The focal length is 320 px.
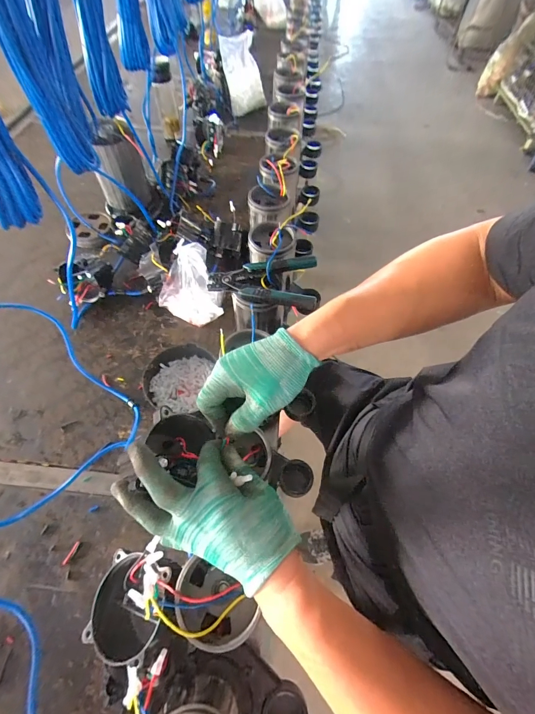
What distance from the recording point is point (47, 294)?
75.2cm

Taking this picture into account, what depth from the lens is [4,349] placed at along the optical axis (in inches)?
26.37

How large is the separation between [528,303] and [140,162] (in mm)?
842

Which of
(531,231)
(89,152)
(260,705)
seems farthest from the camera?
(89,152)

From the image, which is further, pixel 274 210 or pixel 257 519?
pixel 274 210

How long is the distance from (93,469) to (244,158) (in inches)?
39.19

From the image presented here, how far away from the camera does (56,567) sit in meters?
0.48

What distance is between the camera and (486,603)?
19.1 centimetres

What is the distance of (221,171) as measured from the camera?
102.0cm

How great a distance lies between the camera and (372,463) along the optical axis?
0.36 m

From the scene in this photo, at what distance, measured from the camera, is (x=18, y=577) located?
47.1cm

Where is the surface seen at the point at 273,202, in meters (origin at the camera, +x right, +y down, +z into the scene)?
(0.013, -0.326, 0.666)

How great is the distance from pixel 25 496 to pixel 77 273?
0.45 m

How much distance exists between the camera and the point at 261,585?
10.88 inches

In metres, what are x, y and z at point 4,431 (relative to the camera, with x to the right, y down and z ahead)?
(-0.481, 0.136, 0.578)

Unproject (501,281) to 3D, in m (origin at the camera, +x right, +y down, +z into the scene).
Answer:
(0.234, -0.076, 0.316)

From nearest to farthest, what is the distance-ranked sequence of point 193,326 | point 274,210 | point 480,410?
point 480,410 < point 274,210 < point 193,326

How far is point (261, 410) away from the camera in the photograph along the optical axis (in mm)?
311

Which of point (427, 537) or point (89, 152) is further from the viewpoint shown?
point (89, 152)

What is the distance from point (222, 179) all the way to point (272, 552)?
1039 millimetres

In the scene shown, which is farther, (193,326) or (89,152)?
(193,326)

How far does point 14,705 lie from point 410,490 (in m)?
0.58

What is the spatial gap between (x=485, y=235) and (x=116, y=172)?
30.71 inches
